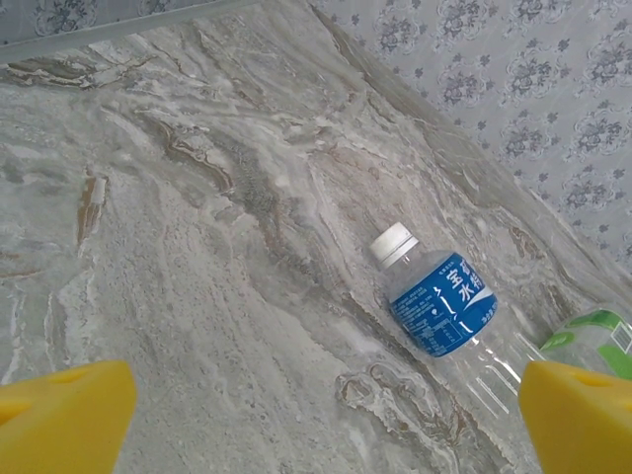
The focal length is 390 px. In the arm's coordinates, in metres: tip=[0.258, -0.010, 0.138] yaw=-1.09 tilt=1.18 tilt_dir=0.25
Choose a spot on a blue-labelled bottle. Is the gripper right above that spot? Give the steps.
Blue-labelled bottle: pixel (435, 301)
Where the gripper would land: (196, 459)
Offset right in the picture ≈ 0.122 m
Offset up in the picture ≈ 0.091 m
Picture right, in the arm's axes = (cos(yaw), sin(yaw)) = (cos(-1.09), sin(-1.09)) = (0.462, -0.887)
Picture up, in the arm's axes = (-sin(yaw), cos(yaw)) = (0.887, 0.462)
Move = offset right × picture right + offset up × picture up = 0.122 × (0.462, -0.887) + 0.091 × (0.887, 0.462) = (0.137, -0.066) m
Target = tip + move = (0.258, -0.010) + (0.137, -0.066) = (0.395, -0.076) m
Length of the move = √(0.137² + (-0.066)²) = 0.152 m
Lined up (within 0.02 m)? 0.152 ≥ 0.02, so no
